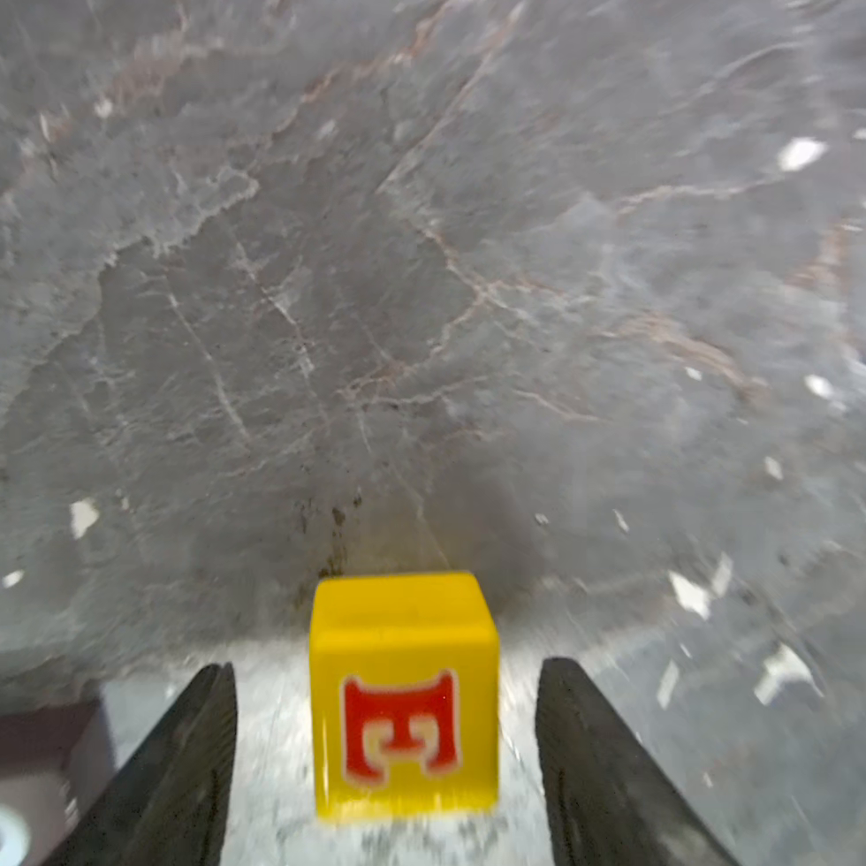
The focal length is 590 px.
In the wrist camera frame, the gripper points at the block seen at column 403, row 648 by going up.
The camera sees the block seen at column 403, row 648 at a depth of nine centimetres.
